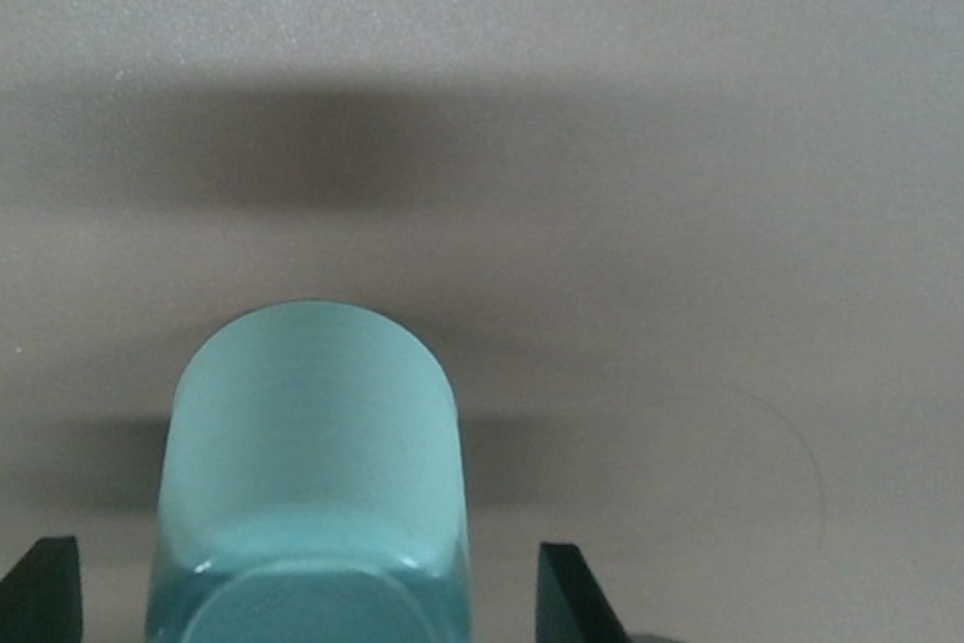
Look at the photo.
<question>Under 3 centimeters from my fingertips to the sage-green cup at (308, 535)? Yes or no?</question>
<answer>No.</answer>
